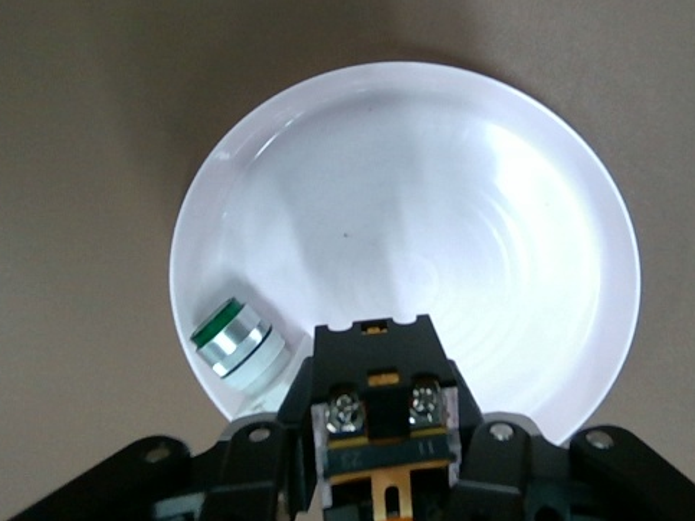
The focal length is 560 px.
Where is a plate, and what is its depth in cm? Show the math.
Pixel: (397, 189)
Edge pixels: (175, 230), (637, 262)
Size in pixels = √((637 − 175)² + (262 − 230)²) = 463 px
Real size ≈ 18.1 cm
Distance from the camera = focal length × real size ÷ size in pixels = 560 × 18.1 ÷ 463 = 21.9 cm
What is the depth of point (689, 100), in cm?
21.6
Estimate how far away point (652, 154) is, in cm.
22.2
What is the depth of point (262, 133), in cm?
21.2
